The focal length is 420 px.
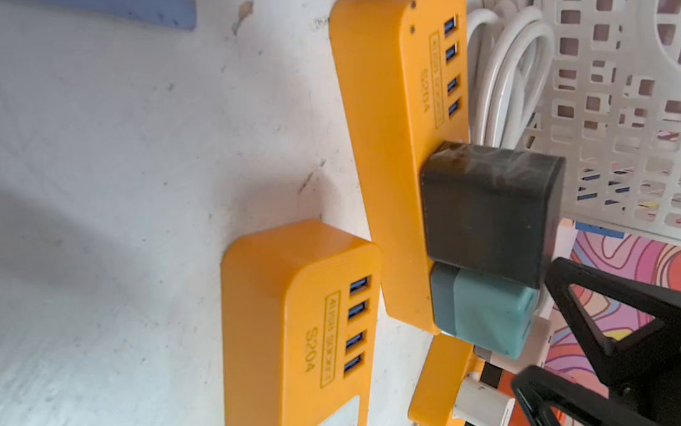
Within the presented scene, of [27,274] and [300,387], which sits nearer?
[27,274]

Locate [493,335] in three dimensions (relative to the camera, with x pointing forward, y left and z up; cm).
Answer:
(18.1, -7.1, -5.3)

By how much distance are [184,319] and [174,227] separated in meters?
0.028

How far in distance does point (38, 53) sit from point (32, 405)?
0.248 feet

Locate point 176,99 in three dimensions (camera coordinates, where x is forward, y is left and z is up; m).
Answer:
(0.120, 0.042, 0.028)

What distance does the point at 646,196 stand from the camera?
10.83 inches

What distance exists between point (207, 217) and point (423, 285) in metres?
0.107

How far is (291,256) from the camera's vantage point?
0.448 ft

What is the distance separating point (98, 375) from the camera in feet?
0.388

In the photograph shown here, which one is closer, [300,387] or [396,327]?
[300,387]

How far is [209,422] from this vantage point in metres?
0.151

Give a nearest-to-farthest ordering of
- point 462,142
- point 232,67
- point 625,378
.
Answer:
point 232,67
point 462,142
point 625,378

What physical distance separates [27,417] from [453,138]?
168 millimetres

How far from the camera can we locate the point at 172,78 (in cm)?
11.8

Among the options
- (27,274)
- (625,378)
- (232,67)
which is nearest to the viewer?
(27,274)

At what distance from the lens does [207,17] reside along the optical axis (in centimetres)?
12.2

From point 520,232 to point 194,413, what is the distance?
0.434ft

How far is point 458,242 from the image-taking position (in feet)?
0.565

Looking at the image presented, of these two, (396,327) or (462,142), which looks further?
(396,327)

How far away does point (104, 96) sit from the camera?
0.352ft

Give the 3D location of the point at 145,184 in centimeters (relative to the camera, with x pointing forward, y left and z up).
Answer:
(11.8, 5.0, 0.6)

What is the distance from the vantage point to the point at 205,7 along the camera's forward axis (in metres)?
0.121

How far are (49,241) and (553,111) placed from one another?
0.916ft
